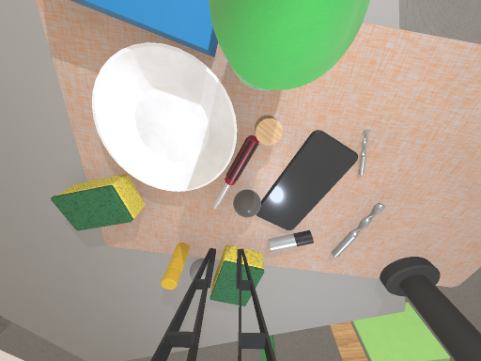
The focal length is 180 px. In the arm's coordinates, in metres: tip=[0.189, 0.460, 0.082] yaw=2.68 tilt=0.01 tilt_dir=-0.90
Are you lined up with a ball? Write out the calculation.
Ball: at (247, 203)
Going straight down, the gripper lands at: (234, 184)
Error right in the picture ≈ 0.019 m
Error up in the picture ≈ -0.015 m
Picture right, in the arm's axes = (cos(yaw), sin(yaw)) = (cos(2.68), sin(2.68)) = (-0.895, 0.445)
Picture up, in the arm's axes = (-sin(yaw), cos(yaw)) = (-0.445, -0.895)
Move = error right × picture right + error up × picture up = 0.019 × (-0.895, 0.445) + (-0.015) × (-0.445, -0.895) = (-0.010, 0.022) m
Target = tip + move = (0.189, 0.460) + (-0.010, 0.022) = (0.179, 0.482) m
Length of the move = √((-0.010)² + 0.022²) = 0.024 m
Lined up (within 0.02 m)? 0.024 ≥ 0.02, so no
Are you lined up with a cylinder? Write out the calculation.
Cylinder: at (268, 130)
Going straight down, the gripper lands at: (234, 184)
Error right in the picture ≈ 0.040 m
Error up in the picture ≈ 0.077 m
Picture right, in the arm's axes = (cos(yaw), sin(yaw)) = (cos(2.68), sin(2.68)) = (-0.895, 0.445)
Picture up, in the arm's axes = (-sin(yaw), cos(yaw)) = (-0.445, -0.895)
Move = error right × picture right + error up × picture up = 0.040 × (-0.895, 0.445) + 0.077 × (-0.445, -0.895) = (-0.070, -0.051) m
Target = tip + move = (0.189, 0.460) + (-0.070, -0.051) = (0.119, 0.409) m
Length of the move = √((-0.070)² + (-0.051)²) = 0.087 m
Lined up (within 0.02 m)? 0.087 ≥ 0.02, so no
